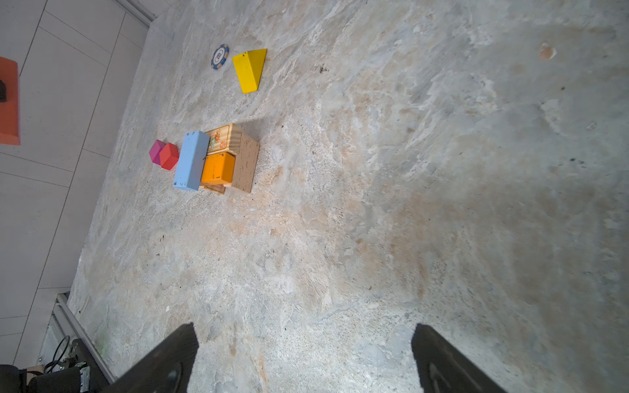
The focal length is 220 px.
With the orange block @ (169, 154) and the blue brick @ (195, 143) compared, the object at the greater distance from the fingertips is the orange block.
toward the blue brick @ (195, 143), the camera-relative depth direction for the poker chip: closer
From the yellow block @ (250, 60), the jaws are off to the right as seen in the photo.
Gripper direction (vertical, image) to get away from the poker chip: down.
The way the yellow block @ (250, 60) must go, vertically in the frame, to land at the orange block @ (169, 154) is down.
